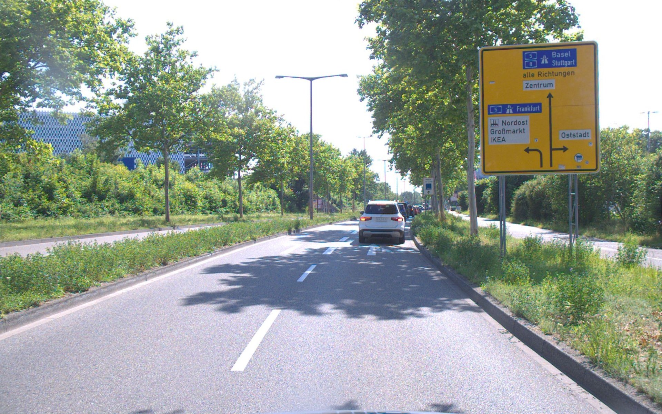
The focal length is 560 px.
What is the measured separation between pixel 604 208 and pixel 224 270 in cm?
2395

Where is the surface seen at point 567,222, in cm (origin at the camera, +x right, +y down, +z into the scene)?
(1464, 113, 3535)

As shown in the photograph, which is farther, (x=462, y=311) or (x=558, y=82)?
(x=558, y=82)

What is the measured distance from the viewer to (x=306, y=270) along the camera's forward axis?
13.0 meters

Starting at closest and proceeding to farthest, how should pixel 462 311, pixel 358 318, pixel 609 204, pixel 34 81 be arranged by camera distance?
1. pixel 358 318
2. pixel 462 311
3. pixel 34 81
4. pixel 609 204

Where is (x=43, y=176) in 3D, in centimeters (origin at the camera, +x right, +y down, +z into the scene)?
(-2341, -209, 4453)

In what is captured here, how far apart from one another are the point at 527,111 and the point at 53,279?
36.7ft

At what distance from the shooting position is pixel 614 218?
2785 centimetres

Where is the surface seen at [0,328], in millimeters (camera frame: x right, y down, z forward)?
(-3824, 1358, 6345)

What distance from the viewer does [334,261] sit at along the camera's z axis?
15142 mm

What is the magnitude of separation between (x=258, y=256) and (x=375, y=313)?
28.7ft

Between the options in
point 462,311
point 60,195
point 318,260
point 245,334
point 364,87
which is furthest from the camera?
point 60,195

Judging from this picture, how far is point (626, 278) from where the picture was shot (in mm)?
10577

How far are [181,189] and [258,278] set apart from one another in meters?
59.7

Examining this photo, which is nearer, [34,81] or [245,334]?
[245,334]

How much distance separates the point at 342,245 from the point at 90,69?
11103 mm

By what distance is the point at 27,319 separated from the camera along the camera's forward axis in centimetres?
681

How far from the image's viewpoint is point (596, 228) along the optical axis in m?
28.7

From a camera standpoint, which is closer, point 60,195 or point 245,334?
point 245,334

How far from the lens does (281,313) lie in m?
7.97

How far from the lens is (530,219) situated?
3825 cm

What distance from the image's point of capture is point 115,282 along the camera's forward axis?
379 inches

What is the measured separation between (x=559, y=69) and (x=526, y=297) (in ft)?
27.5
